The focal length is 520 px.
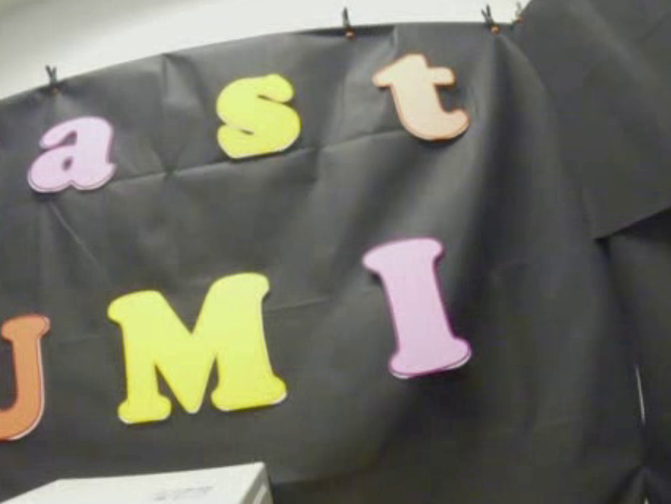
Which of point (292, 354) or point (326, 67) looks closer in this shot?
point (292, 354)

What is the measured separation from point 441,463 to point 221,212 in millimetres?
772

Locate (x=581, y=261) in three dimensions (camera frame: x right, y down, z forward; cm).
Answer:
(58.0, 0.5, 111.2)

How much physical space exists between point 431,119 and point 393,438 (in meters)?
0.843

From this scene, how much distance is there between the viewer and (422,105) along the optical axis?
1.224m

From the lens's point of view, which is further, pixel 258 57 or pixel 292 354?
pixel 258 57

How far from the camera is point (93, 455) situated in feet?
3.015

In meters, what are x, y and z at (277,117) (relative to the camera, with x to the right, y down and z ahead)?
(-0.135, -0.373, 1.200)

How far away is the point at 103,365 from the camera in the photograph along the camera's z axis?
38.96 inches

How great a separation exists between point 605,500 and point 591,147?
0.954 m

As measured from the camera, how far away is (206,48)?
1251 mm

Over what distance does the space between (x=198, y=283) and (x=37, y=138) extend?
65.6 centimetres

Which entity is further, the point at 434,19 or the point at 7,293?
the point at 434,19

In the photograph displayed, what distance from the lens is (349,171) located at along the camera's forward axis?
1.143m

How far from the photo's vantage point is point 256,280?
1057 millimetres

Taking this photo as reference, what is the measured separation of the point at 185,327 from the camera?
3.347 feet

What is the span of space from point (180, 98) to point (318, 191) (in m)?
0.456

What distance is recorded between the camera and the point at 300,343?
1.018 meters

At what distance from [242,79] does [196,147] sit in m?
0.244

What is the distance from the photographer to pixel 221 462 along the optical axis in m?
0.931

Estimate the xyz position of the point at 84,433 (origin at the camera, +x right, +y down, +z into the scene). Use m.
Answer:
(-0.540, 0.423, 0.934)
